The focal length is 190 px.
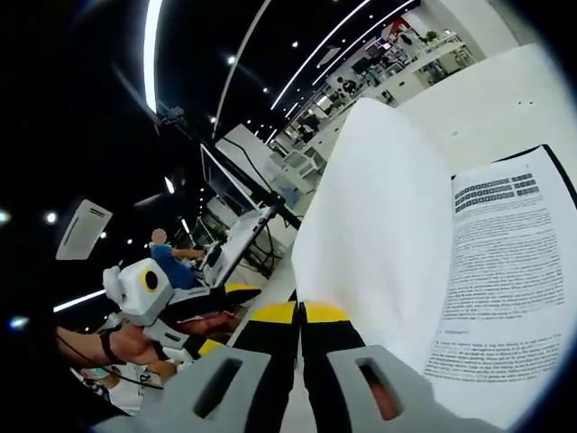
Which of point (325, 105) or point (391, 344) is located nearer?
point (391, 344)

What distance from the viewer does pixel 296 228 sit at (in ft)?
2.227

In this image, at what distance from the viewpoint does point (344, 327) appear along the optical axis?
80 mm

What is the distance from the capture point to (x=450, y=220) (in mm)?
176

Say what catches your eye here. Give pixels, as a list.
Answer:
- printed sheet (505, 262)

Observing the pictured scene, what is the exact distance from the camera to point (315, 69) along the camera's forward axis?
172.23 inches

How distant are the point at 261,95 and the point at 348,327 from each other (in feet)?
17.560

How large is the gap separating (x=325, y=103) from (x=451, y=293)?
5.947m

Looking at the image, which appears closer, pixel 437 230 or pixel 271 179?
pixel 437 230

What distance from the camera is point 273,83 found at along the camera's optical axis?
13.142ft

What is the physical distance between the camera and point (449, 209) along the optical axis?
0.185 m

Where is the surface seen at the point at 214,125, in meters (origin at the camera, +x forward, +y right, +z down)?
(3.700, -1.873, -2.176)

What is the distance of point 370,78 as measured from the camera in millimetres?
3878

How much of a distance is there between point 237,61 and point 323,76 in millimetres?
3436

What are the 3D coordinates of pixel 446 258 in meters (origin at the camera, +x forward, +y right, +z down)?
(0.153, 0.160, 0.040)

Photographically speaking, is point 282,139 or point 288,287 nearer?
point 288,287

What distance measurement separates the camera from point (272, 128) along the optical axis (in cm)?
521.2

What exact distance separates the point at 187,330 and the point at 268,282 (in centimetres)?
31.6
